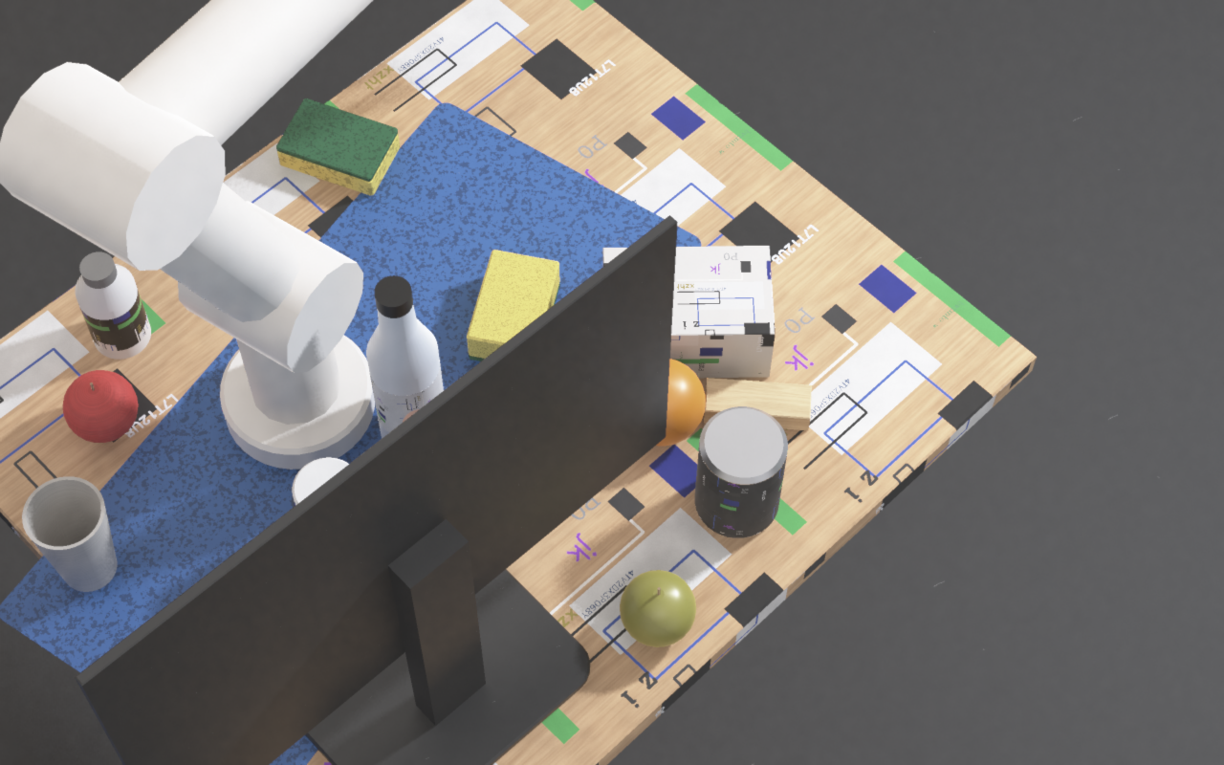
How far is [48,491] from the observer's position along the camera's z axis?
1.77m

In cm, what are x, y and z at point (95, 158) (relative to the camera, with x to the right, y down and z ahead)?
(-33.7, -14.6, 139.5)

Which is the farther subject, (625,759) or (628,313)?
(625,759)

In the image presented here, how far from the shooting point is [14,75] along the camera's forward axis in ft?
10.44

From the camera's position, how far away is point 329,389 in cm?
185.9

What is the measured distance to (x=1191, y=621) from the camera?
2.75m

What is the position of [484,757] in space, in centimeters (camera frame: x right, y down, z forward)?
(-10.4, 30.6, 174.4)

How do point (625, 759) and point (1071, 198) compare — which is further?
point (1071, 198)

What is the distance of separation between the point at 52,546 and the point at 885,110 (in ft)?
5.72

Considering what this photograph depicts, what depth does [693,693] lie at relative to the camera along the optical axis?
8.836 feet

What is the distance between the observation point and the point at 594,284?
147.1cm

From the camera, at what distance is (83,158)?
139.7cm

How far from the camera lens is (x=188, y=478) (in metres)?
1.88

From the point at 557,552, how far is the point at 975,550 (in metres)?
1.08

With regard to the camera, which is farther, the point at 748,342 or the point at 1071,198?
the point at 1071,198

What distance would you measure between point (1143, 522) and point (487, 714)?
132.9cm

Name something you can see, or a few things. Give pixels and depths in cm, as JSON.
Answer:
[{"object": "sponge", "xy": [510, 299], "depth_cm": 193.1}, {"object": "bottle", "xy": [401, 356], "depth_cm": 175.5}]

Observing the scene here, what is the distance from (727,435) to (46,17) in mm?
1838
